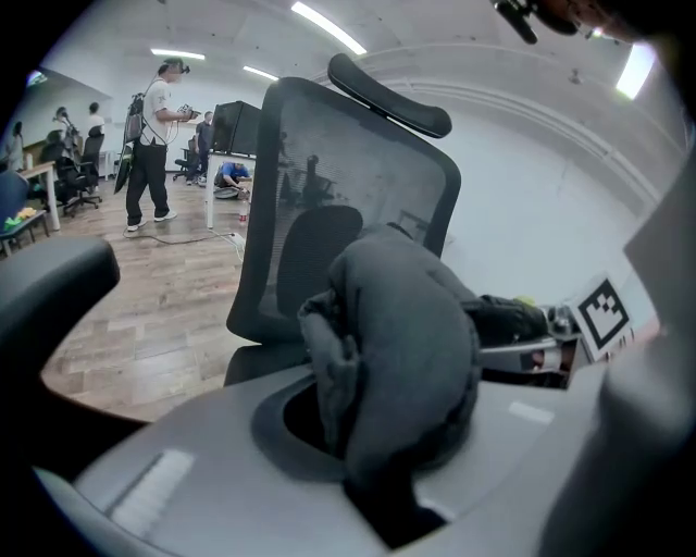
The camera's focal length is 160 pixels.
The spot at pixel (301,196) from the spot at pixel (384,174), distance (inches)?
7.2

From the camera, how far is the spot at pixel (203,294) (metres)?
0.776

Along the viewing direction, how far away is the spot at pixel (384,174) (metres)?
0.311

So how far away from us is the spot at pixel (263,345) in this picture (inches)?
12.7

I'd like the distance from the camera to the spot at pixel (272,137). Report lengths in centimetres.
20.9

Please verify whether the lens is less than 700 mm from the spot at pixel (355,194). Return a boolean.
True

